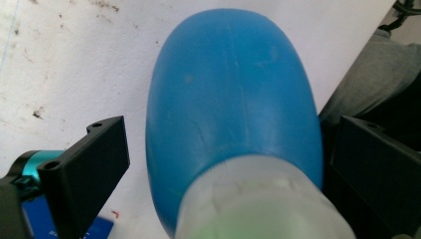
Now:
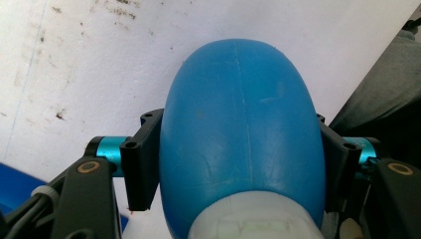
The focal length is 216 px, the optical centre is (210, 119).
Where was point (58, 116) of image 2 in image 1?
[35, 114]
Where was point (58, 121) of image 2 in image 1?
[35, 121]
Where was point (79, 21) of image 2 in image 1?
[58, 13]
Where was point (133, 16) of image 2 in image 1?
[116, 8]
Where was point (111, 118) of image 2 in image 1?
[94, 115]
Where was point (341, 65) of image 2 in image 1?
[325, 59]
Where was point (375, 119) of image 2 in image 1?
[358, 114]
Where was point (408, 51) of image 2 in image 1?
[385, 49]
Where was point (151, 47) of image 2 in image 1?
[135, 41]
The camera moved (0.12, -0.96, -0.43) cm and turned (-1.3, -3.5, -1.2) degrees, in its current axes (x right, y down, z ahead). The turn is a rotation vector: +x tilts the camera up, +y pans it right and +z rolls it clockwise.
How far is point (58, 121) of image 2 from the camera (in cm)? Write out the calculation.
Same point in image 1: (35, 121)
Lens distortion: small
Corrected for the turn = (35, 121) rotated by (1.3, 3.5, 1.2) degrees = (56, 113)
Disparity in y = 113 - 121 = -8 px, too small to triangulate
Depth ≈ 22.8 cm
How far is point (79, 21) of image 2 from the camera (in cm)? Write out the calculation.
Same point in image 1: (58, 13)
Lens distortion: small
Corrected for the turn = (58, 13) rotated by (1.3, 3.5, 1.2) degrees = (78, 8)
Disparity in y = 8 - 21 = -13 px
Pixels from centre = 8 - 119 = -111 px
Depth = (focal length · move down - pixels from centre · move ahead) / disparity = (216 · (-0.96) - (-111) · (-0.43)) / (-13) = (-207.36 - 47.73) / (-13) = -255.09 / (-13) = 19.6 cm
